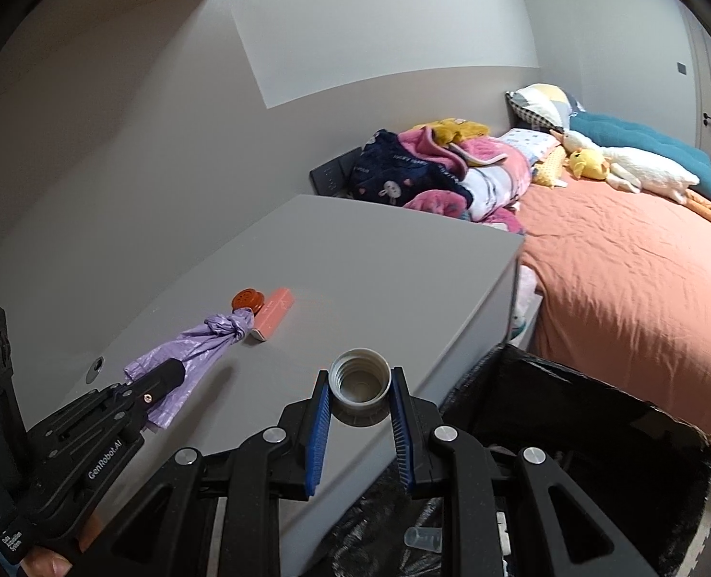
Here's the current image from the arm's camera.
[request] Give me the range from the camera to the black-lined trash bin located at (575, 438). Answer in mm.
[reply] 287
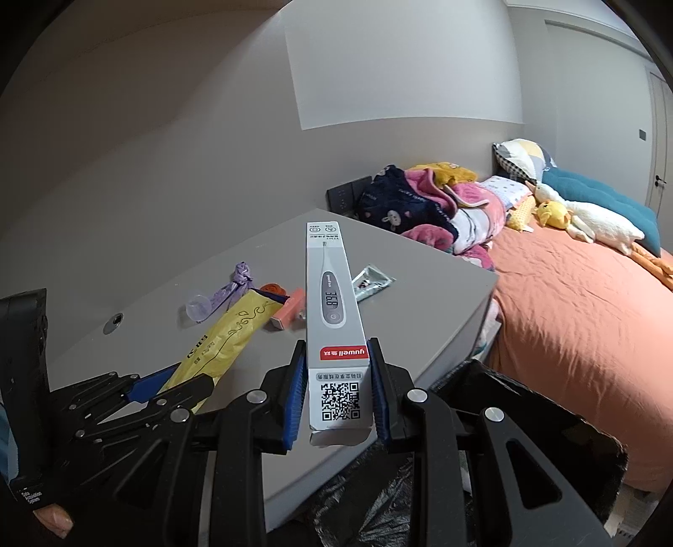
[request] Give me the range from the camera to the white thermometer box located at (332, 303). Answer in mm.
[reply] 132
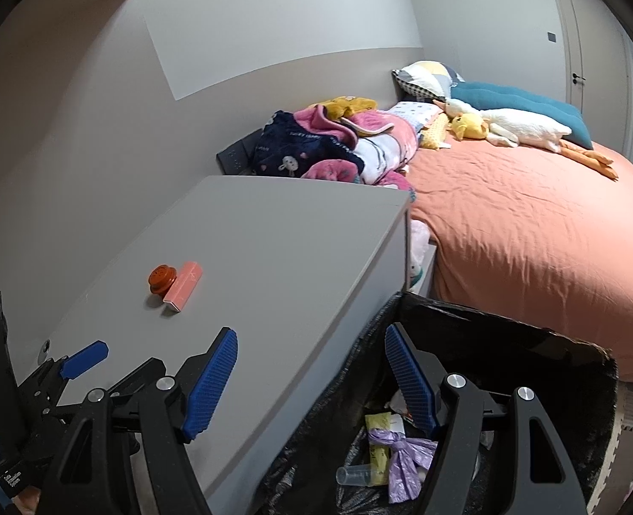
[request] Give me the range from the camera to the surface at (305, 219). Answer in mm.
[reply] 350
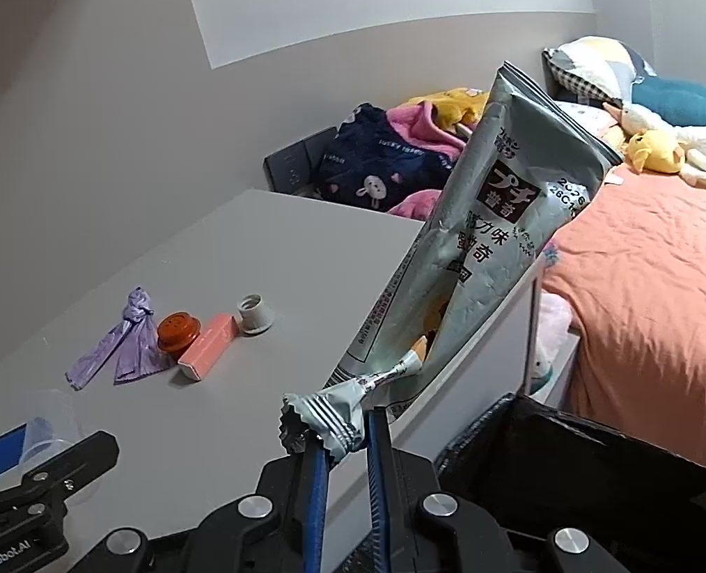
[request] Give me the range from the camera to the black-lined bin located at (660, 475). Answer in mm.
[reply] 280
